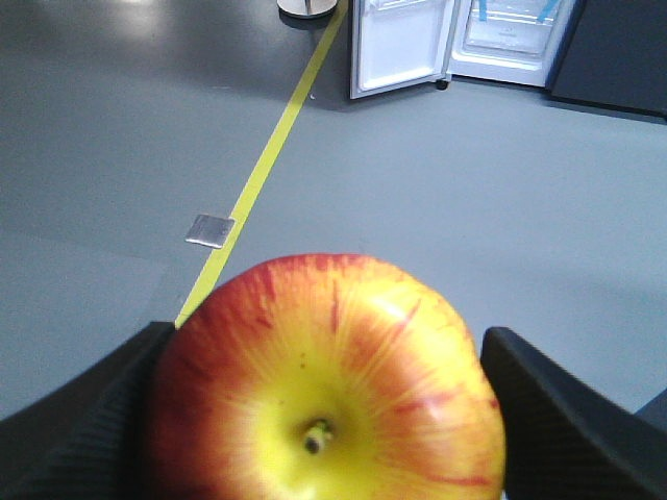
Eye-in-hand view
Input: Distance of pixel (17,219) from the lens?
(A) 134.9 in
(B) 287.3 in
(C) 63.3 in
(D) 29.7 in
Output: C
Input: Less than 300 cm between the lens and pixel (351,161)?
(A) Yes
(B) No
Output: A
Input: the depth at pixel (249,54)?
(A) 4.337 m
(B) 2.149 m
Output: B
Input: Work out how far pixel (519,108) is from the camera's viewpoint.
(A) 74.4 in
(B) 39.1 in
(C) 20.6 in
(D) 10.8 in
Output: A
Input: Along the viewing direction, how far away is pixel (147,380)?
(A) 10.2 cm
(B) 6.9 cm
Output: A
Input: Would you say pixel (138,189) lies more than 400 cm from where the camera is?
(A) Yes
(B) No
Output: B
